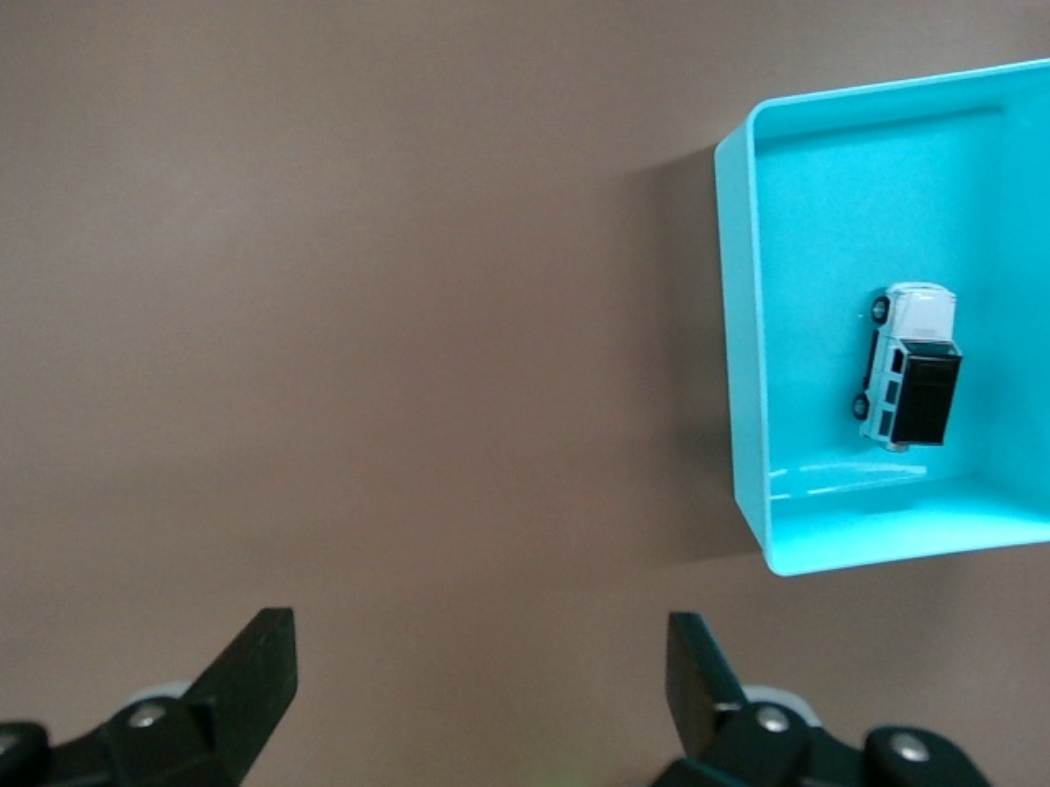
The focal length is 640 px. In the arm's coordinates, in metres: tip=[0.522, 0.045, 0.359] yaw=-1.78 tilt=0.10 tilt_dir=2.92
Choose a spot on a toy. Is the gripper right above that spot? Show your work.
Toy: at (908, 368)
Spot straight below the gripper: (511, 374)
Offset right in the picture: about 0.297 m
Offset up in the picture: about 0.012 m
Picture right, in the arm's axes = (cos(yaw), sin(yaw)) = (cos(-1.78), sin(-1.78)) = (-0.208, -0.978)
Picture up, in the arm's axes = (-sin(yaw), cos(yaw)) = (0.978, -0.208)
Move = offset right * picture right + offset up * picture up = 0.297 * (-0.208, -0.978) + 0.012 * (0.978, -0.208) = (-0.050, -0.293) m
Target = tip + move = (0.522, 0.045) + (-0.050, -0.293) = (0.472, -0.248) m
Distance to move = sqrt((-0.050)^2 + (-0.293)^2) = 0.297 m
Lined up (within 0.02 m)? 0.297 >= 0.02, so no
